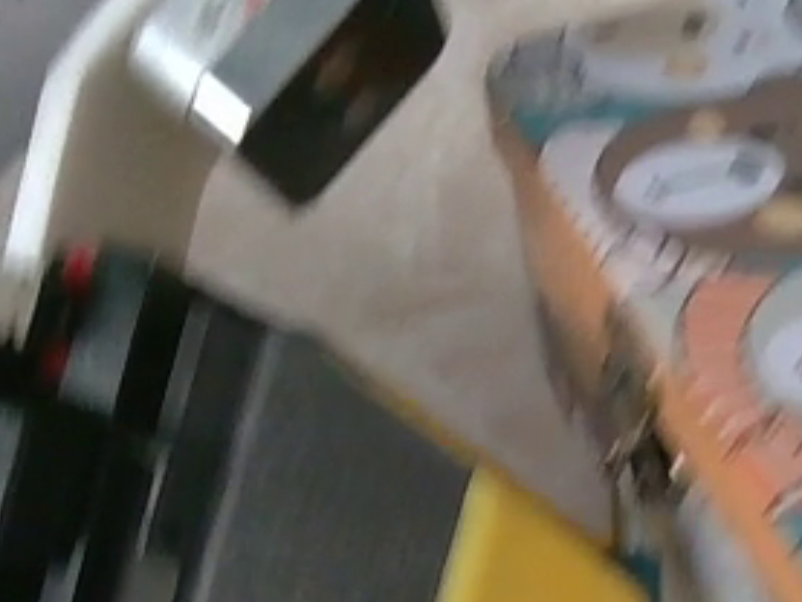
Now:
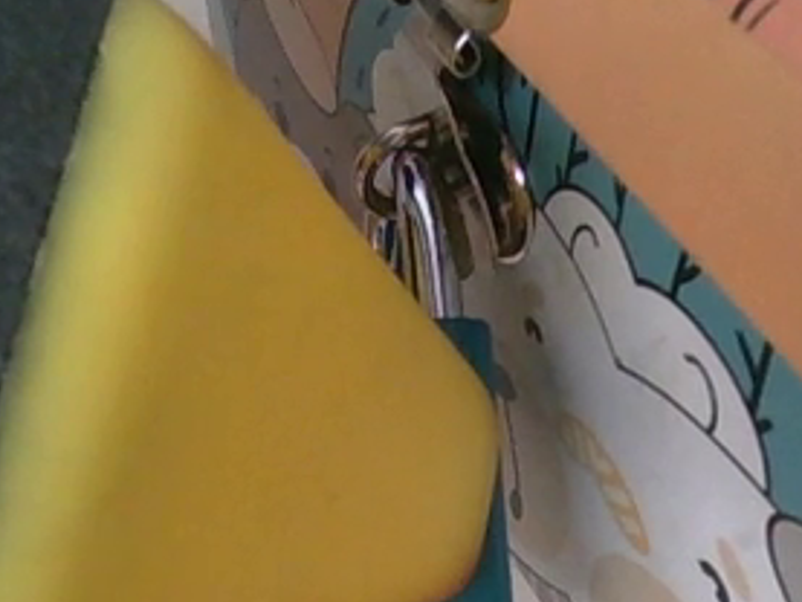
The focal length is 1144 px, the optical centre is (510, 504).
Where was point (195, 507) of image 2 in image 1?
out of view
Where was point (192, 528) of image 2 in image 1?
out of view
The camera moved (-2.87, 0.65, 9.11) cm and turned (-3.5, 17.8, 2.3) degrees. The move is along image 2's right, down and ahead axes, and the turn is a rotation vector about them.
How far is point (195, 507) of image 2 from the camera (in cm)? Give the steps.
Match in image 1: out of view, so can't triangulate
Depth by eye ≈ 5.9 cm
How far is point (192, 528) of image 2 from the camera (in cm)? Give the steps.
Match in image 1: out of view, so can't triangulate
Depth by eye ≈ 5.9 cm
